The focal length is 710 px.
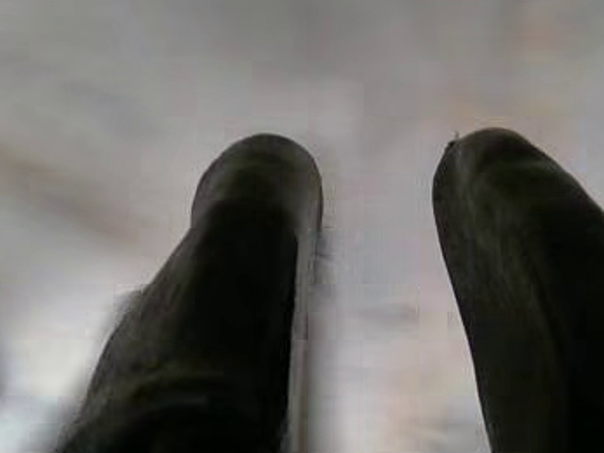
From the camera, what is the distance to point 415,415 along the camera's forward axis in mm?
644

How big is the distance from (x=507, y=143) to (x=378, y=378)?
1.884 ft

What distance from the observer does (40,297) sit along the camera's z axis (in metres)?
0.625

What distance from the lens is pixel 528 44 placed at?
59.7 cm

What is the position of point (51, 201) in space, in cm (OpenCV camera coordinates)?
(-21.1, -2.1, 61.9)

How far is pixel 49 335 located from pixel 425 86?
1.275 feet

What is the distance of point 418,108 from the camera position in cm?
60.0

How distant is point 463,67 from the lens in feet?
1.954

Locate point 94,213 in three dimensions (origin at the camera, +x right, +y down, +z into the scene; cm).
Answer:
(-17.5, -1.1, 61.9)

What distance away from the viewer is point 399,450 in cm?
65.0

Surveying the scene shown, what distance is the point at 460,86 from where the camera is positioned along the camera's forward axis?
23.52 inches

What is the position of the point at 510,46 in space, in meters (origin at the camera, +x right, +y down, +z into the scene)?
(0.179, -0.155, 0.595)

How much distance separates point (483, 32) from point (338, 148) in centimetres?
15.8

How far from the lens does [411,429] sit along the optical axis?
0.646 meters

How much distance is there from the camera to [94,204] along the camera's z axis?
2.027 feet
